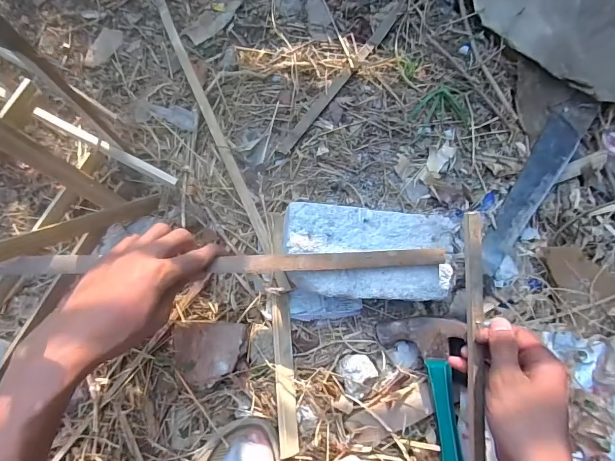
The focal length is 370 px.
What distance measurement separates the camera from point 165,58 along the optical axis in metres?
0.502

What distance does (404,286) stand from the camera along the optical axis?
41.7cm

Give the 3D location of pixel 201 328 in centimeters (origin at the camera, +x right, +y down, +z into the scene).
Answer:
(-12.0, 11.1, 42.0)

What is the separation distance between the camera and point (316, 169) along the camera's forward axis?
496 millimetres

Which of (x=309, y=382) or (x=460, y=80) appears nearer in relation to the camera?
(x=309, y=382)

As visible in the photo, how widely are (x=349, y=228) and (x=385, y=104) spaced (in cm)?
20.1

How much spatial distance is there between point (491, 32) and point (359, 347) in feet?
1.589

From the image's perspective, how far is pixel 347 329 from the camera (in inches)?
18.51

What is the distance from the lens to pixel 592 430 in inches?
17.10

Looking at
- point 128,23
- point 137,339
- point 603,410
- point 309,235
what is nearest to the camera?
point 137,339

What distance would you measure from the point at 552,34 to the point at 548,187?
0.740ft

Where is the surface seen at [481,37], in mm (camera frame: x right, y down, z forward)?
(253, -280, 553)

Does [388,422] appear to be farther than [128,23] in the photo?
No

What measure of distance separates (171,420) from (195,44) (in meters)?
0.481

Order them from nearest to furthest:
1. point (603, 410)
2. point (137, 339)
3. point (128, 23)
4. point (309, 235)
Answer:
point (137, 339)
point (309, 235)
point (603, 410)
point (128, 23)

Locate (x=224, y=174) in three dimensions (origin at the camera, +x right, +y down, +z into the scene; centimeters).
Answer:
(-10.7, -7.2, 47.7)

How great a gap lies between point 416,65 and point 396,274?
11.92 inches

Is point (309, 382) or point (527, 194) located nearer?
point (309, 382)

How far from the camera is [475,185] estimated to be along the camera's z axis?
1.684 feet

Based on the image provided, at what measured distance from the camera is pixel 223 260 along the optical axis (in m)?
0.367

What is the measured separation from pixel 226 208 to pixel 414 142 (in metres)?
0.266

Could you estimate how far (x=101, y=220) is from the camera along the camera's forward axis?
0.397 m

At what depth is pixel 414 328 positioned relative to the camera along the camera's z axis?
17.27 inches
